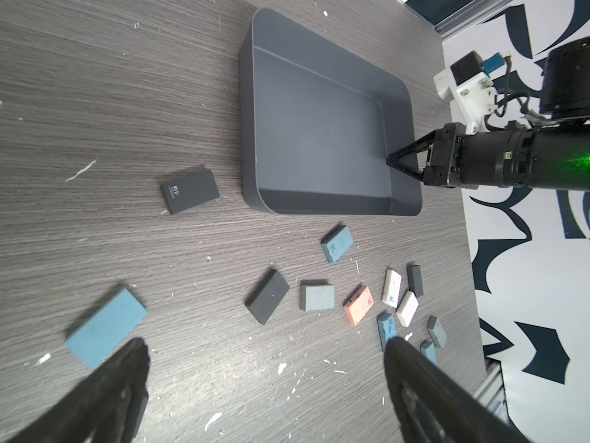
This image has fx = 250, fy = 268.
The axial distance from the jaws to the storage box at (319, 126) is 26.7 centimetres.
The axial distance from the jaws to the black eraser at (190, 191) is 13.5 centimetres.
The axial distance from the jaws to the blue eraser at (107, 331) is 5.5 centimetres.
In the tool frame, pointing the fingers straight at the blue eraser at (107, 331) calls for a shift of 10.7 centimetres to the left and 5.7 centimetres down.
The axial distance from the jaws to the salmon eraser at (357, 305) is 16.7 centimetres.
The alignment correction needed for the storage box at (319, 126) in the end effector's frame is 7.5 centimetres to the right and 3.8 centimetres up.
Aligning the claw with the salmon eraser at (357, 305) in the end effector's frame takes 12.1 centimetres to the right and 15.0 centimetres down.
